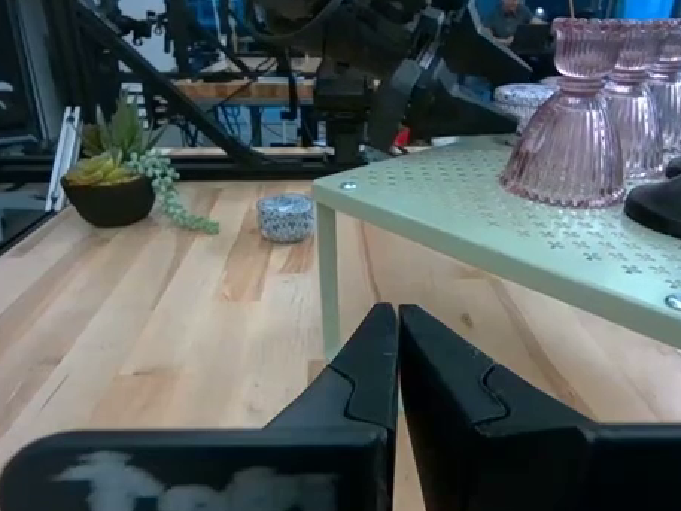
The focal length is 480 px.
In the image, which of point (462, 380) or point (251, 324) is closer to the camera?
point (462, 380)

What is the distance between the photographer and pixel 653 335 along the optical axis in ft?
0.529

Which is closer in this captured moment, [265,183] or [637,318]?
[637,318]

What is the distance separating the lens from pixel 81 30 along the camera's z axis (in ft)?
2.111

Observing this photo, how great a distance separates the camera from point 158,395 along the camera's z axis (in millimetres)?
327

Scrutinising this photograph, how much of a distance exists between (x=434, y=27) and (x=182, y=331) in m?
0.301

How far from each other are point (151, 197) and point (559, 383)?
0.473 m

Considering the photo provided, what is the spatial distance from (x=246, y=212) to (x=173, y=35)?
6.130 ft

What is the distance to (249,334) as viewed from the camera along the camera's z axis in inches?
15.20

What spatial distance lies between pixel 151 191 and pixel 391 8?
35.7cm

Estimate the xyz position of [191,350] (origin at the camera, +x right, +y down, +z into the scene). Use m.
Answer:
(-0.110, 0.071, 0.368)

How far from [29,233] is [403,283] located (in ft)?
1.403

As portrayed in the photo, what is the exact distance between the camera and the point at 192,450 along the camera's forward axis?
35mm

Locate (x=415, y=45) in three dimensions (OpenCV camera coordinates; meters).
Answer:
(0.053, -0.150, 0.344)

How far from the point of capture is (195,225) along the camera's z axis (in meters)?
0.560

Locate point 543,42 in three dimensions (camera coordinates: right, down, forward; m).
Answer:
(1.384, -1.454, 3.238)

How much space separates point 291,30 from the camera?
35.6 cm

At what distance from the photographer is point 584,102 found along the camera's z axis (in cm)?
24.5

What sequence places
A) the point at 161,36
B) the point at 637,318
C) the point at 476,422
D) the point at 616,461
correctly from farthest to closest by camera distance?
the point at 161,36, the point at 637,318, the point at 476,422, the point at 616,461

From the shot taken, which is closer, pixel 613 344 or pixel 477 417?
pixel 477 417

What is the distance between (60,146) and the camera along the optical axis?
0.655 meters

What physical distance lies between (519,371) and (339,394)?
0.306 meters

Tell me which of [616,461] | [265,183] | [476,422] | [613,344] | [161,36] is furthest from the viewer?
[161,36]
